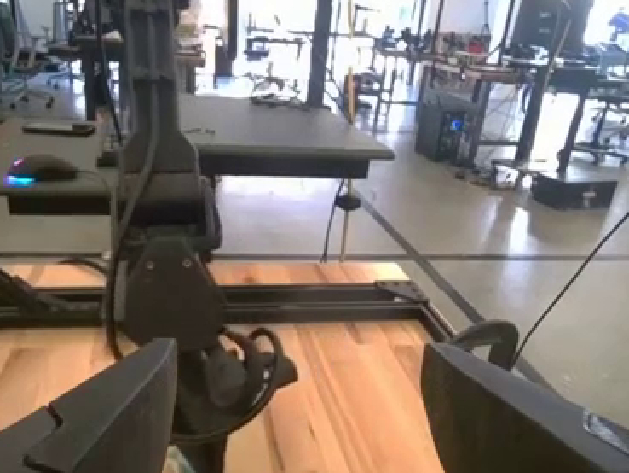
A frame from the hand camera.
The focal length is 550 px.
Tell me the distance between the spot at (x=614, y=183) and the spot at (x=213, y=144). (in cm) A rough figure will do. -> ~404 cm
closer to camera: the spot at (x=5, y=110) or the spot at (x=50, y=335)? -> The spot at (x=50, y=335)
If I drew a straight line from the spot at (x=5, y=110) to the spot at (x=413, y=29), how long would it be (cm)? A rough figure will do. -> ~376 cm
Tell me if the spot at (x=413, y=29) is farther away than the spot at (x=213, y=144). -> Yes
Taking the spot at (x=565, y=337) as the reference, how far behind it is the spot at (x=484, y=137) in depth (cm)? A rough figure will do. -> ~240 cm
